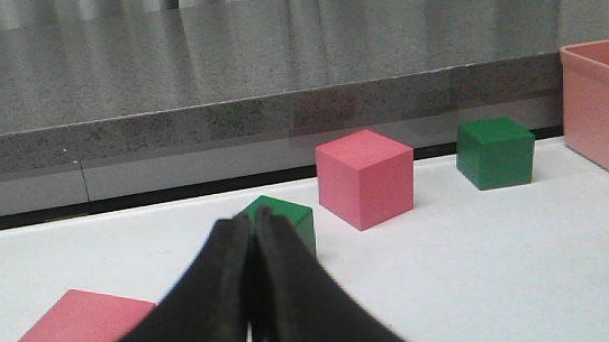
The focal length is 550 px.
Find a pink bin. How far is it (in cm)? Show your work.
Pixel: (584, 61)
Edges: (584, 43), (584, 155)
Size in pixels = 155 - 43 = 112 px
True size ≈ 10.9 cm
Depth = focal length * true size / size in pixels = 550 * 10.9 / 112 = 53.5 cm
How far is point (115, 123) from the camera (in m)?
0.52
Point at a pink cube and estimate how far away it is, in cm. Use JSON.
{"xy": [365, 167], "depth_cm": 45.0}
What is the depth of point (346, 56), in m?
0.62
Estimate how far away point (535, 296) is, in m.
0.38
